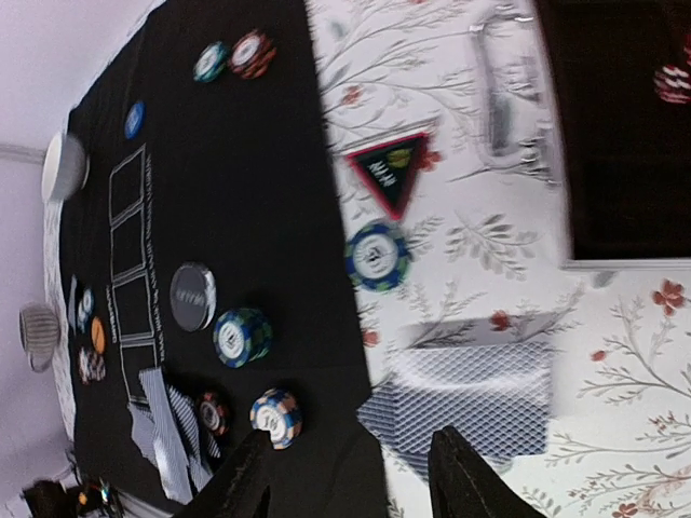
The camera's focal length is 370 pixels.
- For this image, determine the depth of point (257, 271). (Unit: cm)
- 27.5 cm
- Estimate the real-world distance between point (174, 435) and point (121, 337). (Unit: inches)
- 6.3 in
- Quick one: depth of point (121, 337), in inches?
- 15.6 in
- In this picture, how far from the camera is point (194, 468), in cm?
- 30.7 cm
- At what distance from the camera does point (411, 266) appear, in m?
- 0.215 m
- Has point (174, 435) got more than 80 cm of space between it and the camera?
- no
